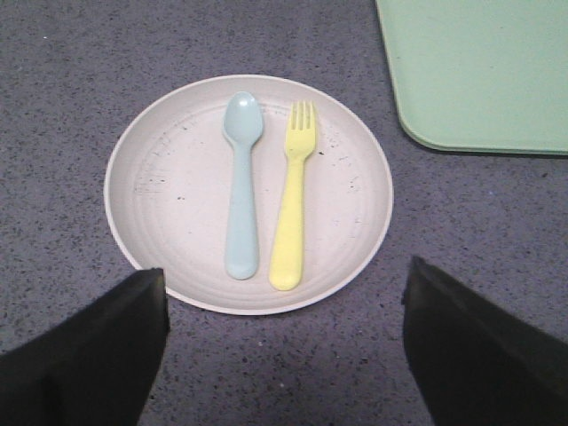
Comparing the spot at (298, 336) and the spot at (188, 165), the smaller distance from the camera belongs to the spot at (298, 336).
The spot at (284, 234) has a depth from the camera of 30 cm.
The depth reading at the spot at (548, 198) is 35 cm.
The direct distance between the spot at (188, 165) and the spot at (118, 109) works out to 8 cm.
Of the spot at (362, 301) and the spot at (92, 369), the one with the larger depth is the spot at (362, 301).
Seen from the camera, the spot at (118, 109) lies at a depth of 37 cm.
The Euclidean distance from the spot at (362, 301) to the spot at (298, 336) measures 5 cm.
